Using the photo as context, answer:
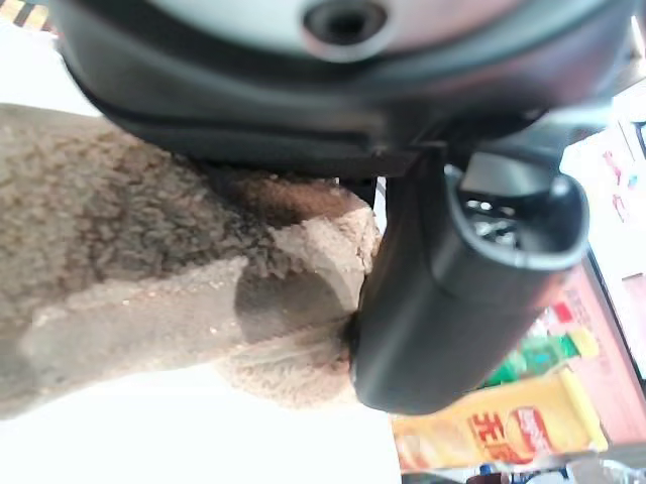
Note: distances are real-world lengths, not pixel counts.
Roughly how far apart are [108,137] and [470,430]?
36.2 centimetres

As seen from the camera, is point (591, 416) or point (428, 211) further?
point (591, 416)

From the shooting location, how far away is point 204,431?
0.202 m

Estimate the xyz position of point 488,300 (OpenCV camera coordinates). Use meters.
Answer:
(0.031, 0.009, 0.062)

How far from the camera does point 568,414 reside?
0.268 m

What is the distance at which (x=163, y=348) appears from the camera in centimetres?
8.7

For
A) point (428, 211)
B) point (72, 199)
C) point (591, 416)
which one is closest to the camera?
point (428, 211)

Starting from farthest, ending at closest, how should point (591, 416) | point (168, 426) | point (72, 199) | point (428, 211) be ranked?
point (591, 416)
point (168, 426)
point (72, 199)
point (428, 211)

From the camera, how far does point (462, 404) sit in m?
0.314

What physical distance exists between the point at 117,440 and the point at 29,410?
0.117 m

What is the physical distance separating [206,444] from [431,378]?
18.5 cm

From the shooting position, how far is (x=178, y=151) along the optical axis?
73mm

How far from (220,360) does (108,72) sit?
0.076 meters

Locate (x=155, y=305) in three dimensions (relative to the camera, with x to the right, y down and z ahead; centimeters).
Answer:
(-5.0, 1.3, 8.5)

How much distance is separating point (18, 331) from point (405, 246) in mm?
90

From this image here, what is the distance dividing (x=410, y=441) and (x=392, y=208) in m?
0.347

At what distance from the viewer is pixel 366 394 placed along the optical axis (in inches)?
3.36

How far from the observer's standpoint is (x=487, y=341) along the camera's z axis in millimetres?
70

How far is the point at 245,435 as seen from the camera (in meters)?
0.223

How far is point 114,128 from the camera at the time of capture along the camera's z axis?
0.087 metres

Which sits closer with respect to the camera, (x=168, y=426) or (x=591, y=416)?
(x=168, y=426)

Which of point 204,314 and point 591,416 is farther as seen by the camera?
point 591,416

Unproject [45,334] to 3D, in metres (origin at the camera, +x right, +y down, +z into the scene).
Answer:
(-0.071, 0.018, 0.075)
